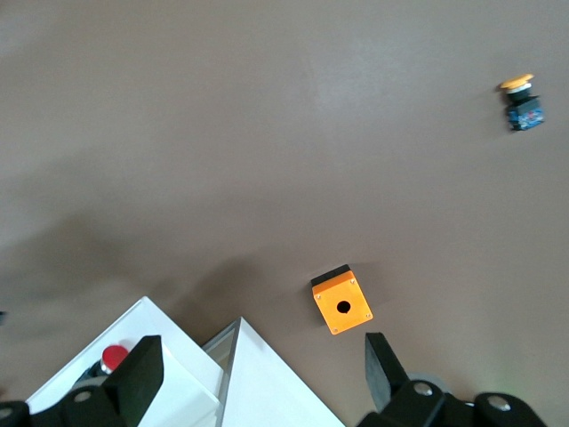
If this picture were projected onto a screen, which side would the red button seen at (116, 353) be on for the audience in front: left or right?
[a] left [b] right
a
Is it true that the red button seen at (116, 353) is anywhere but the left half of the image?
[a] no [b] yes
a
